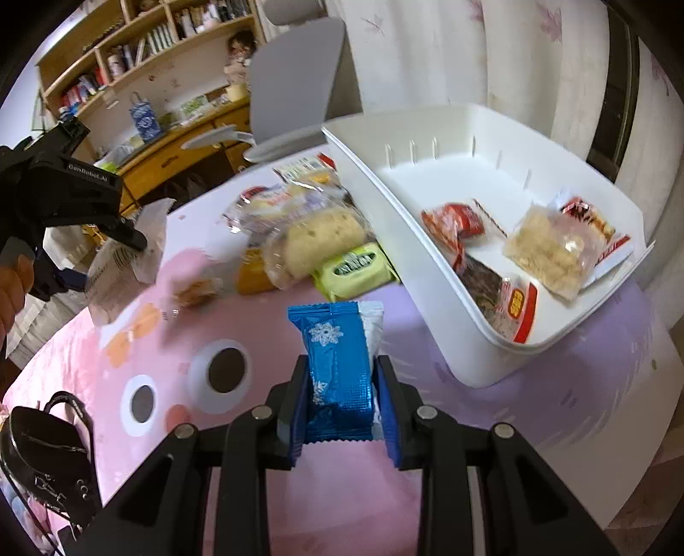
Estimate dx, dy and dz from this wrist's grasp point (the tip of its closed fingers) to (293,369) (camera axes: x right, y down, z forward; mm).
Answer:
(-41, 22, 70)

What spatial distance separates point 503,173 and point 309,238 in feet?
0.98

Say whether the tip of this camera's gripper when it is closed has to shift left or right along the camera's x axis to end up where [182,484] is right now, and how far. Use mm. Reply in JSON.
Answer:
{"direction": "left", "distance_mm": 42}

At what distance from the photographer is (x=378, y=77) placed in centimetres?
42.2

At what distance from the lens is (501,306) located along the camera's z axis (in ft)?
0.57

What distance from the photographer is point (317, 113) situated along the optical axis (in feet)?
1.93

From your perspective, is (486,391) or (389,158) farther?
(389,158)

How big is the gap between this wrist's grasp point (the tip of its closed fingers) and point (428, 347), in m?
0.09

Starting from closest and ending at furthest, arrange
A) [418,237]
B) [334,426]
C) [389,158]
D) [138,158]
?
[334,426], [418,237], [389,158], [138,158]

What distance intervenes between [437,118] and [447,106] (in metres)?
0.03

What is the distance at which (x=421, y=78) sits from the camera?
383mm

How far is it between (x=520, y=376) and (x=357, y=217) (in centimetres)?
20.5

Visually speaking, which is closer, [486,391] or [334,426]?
[334,426]

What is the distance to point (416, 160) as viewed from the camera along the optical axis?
34.0 centimetres

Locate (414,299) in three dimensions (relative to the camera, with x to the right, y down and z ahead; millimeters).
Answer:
(54, 3, 196)

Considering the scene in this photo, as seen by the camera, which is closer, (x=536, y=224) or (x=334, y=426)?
(x=334, y=426)

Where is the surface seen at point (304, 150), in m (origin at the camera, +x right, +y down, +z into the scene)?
(-0.083, -0.303, 0.490)

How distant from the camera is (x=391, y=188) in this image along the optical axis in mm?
311

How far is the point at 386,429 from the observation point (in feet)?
0.28

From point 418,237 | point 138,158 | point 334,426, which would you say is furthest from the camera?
point 138,158

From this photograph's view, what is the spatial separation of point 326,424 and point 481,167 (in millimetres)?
394

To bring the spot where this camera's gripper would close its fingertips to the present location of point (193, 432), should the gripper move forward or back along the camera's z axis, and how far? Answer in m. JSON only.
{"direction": "back", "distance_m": 0.064}

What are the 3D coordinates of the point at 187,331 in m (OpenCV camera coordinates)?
(-0.164, 0.038, 0.241)

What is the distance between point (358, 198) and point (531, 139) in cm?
24.5

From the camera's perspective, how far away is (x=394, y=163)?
1.113ft

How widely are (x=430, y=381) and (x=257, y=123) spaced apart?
3.269 feet

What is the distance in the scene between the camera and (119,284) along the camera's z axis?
0.508 ft
